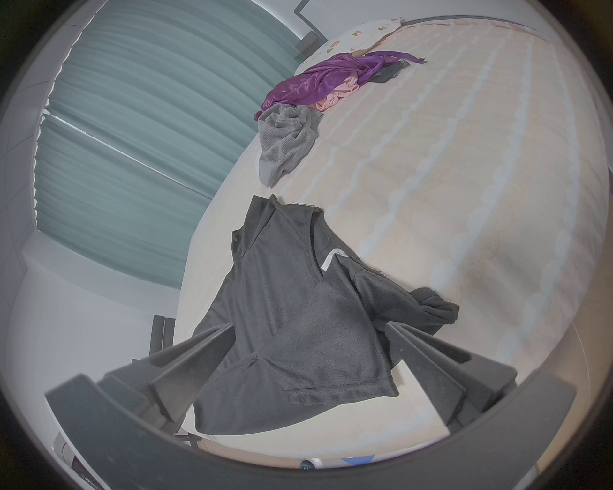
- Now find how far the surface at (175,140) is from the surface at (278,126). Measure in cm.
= 142.4
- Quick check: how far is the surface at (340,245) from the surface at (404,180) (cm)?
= 10.5
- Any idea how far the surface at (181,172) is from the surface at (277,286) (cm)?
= 165.8
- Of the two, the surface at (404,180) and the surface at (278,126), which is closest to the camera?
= surface at (404,180)
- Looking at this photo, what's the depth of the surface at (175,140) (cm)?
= 103.4
